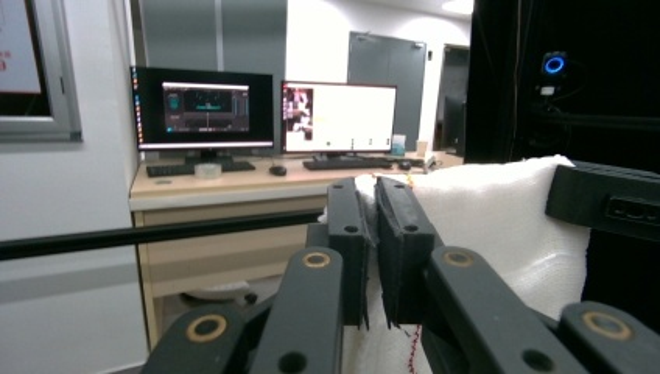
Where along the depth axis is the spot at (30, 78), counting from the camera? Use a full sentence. The spot at (30, 78) sits 36.0 in from the camera.
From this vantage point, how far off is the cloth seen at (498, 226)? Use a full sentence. In this image, the depth of the cloth seen at (498, 226) is roughly 5.6 in.
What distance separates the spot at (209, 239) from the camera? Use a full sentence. The z-distance from the camera to the spot at (209, 239) is 50.9 in.
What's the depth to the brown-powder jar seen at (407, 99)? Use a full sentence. I can't spot any brown-powder jar.
